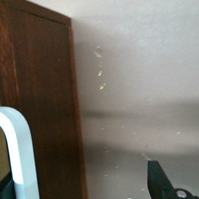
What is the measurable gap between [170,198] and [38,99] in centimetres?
14.5

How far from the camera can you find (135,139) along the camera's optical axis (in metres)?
0.25

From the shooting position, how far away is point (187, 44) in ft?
0.69

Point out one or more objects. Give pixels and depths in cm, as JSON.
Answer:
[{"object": "drawer", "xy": [11, 94], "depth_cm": 16.7}]

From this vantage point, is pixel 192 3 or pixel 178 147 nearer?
pixel 192 3

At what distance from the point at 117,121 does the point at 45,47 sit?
125mm

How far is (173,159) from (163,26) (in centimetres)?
15.3

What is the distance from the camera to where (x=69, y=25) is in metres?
0.25

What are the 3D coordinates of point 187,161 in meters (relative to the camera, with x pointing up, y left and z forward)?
(-0.071, -0.101, 0.233)

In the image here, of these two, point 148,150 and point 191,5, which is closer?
point 191,5

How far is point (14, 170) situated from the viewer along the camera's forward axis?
122 millimetres

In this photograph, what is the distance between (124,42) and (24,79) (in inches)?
4.81

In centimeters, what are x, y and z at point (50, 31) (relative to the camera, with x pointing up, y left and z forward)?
(7.4, 5.3, 21.7)

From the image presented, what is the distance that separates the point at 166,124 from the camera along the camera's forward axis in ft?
0.77

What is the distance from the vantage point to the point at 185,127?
8.94 inches

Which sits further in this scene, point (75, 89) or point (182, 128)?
point (75, 89)

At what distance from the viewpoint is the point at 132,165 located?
0.26 meters

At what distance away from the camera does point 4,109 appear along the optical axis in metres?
0.12
